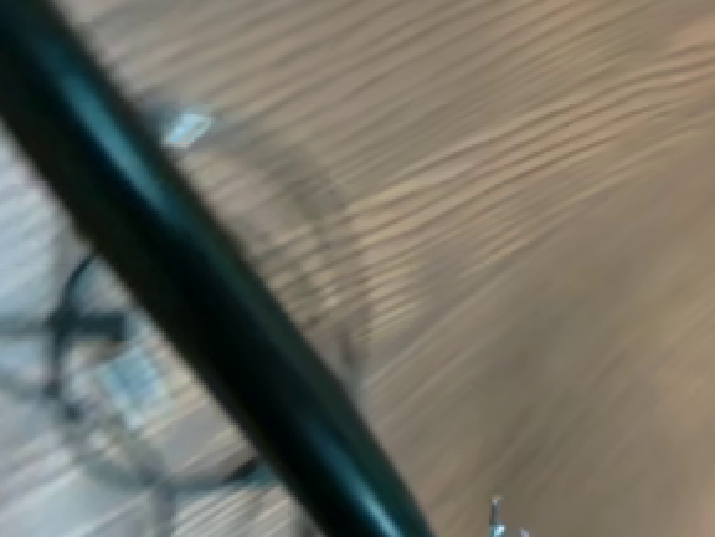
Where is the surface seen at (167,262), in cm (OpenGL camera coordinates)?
(-1.2, 0.0, -5.6)

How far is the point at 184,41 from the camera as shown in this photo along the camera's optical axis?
0.388m

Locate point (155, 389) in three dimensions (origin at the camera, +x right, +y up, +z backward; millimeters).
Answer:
(-85, -52, -362)

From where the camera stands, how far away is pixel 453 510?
436mm

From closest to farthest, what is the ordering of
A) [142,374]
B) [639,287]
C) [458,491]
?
[142,374] < [458,491] < [639,287]

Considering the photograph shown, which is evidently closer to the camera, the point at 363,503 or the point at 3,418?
the point at 363,503

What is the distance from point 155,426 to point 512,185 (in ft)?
0.815

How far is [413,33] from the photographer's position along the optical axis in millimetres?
457

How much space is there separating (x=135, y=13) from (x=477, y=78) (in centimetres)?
19.5

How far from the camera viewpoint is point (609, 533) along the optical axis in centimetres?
49.7

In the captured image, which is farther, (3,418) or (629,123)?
(629,123)

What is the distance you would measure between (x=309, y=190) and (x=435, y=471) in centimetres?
16.3

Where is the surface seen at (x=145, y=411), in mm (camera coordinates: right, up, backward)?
(-88, -61, -360)

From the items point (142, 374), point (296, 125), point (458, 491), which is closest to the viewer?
point (142, 374)

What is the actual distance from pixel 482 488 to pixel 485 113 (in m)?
0.219

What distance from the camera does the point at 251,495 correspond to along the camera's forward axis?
37.9cm

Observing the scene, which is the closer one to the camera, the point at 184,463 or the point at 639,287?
the point at 184,463

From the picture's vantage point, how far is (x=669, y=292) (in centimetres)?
55.4

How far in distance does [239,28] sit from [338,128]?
0.066 metres

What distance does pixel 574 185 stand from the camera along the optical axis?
0.513 metres

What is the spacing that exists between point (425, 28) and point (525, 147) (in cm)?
9.3

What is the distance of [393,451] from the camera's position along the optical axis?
0.421 m

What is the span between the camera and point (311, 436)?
0.189ft
